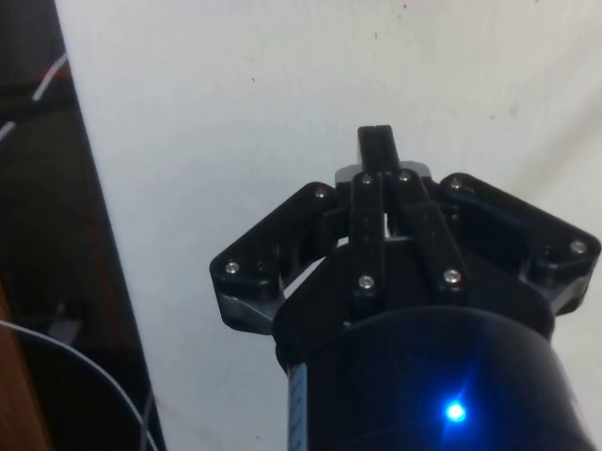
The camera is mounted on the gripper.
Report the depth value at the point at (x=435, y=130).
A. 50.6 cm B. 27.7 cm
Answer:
A. 50.6 cm
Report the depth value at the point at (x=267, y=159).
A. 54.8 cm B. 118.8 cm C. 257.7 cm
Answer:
A. 54.8 cm
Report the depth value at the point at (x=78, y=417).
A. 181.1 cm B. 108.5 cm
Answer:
A. 181.1 cm
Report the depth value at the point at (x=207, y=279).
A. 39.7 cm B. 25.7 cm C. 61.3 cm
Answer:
C. 61.3 cm
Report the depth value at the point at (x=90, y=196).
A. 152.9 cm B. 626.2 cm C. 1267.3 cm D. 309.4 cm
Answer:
A. 152.9 cm
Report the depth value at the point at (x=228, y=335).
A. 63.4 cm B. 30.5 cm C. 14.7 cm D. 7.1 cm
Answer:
A. 63.4 cm
